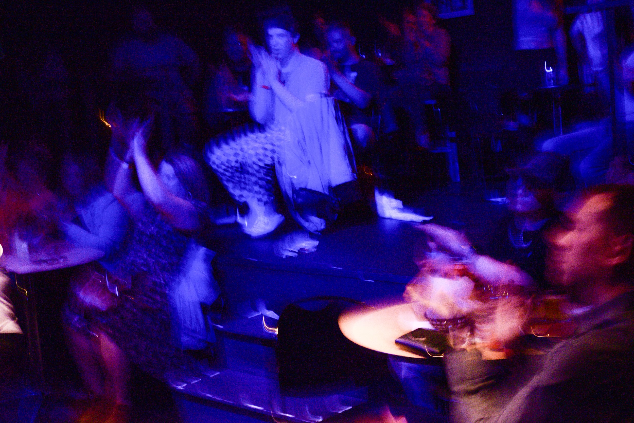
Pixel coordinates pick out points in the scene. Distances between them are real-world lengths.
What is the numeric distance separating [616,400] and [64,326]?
3427 millimetres

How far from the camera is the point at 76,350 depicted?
3496 mm

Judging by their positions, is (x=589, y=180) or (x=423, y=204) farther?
(x=423, y=204)

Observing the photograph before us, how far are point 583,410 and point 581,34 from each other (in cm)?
286

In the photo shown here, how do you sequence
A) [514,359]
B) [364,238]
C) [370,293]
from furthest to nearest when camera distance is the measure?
[364,238] > [370,293] > [514,359]

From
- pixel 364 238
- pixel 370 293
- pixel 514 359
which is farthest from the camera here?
pixel 364 238

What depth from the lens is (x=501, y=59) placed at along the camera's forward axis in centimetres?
353

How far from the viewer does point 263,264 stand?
3281 millimetres

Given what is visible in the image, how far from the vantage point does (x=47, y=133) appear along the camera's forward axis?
4.50 m

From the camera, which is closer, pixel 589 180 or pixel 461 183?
pixel 589 180

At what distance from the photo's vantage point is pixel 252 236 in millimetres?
3875

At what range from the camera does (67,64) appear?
454cm

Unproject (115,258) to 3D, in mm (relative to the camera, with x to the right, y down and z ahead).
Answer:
(-1268, 298, 3295)

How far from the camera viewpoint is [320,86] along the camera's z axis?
3734 mm

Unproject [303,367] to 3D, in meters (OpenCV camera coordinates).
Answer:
(-0.07, 0.74, 2.50)

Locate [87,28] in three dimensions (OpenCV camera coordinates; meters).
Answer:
(-1.98, -1.58, 4.50)

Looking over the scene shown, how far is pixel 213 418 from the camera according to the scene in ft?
10.3

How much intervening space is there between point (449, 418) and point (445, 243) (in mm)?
974

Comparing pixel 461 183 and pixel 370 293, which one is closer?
pixel 370 293

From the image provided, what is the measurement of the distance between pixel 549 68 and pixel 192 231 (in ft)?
8.17

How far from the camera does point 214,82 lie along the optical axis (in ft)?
14.5

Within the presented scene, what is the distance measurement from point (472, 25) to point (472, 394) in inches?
111

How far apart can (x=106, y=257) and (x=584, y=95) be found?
3.15 metres
